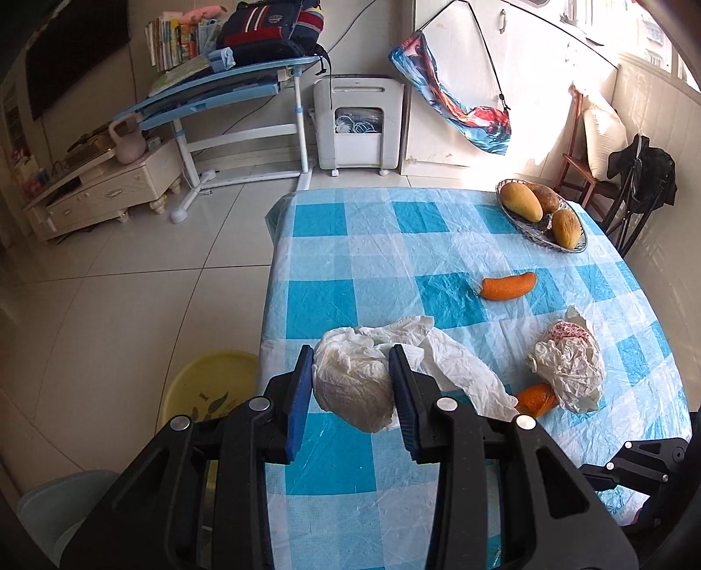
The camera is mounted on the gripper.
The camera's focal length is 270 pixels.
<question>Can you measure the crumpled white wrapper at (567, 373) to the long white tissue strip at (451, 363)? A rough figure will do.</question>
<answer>9 cm</answer>
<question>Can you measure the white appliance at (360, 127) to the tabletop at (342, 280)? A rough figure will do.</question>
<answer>103 cm</answer>
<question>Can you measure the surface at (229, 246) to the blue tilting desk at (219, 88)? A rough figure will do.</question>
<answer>60 cm</answer>
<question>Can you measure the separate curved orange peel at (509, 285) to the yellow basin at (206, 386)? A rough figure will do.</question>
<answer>47 cm</answer>
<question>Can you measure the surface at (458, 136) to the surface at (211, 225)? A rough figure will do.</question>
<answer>113 cm</answer>
